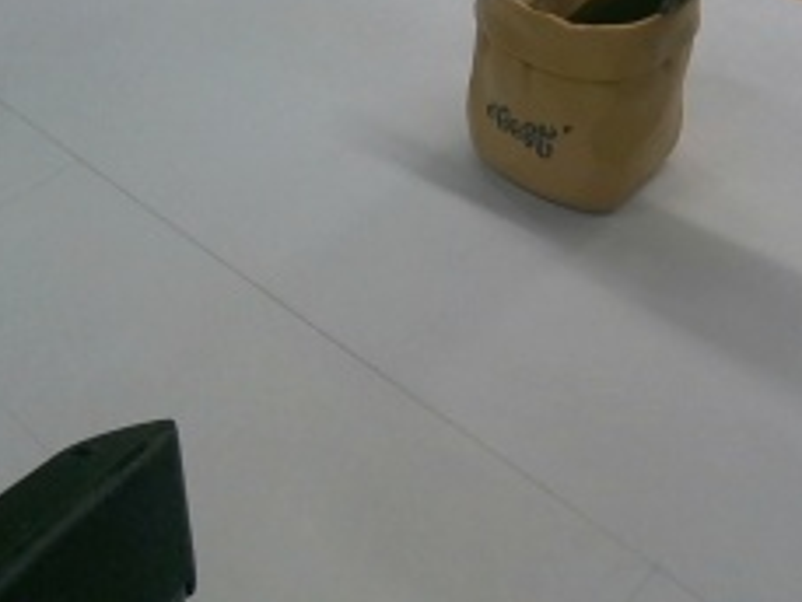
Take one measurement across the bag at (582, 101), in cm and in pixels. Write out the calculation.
Real span ≈ 8.0 cm
Edge pixels: (467, 101), (681, 101)
Span in pixels = 681 − 467 = 214 px
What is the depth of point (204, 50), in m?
0.381
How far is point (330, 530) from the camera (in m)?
0.229
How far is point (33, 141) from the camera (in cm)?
34.7
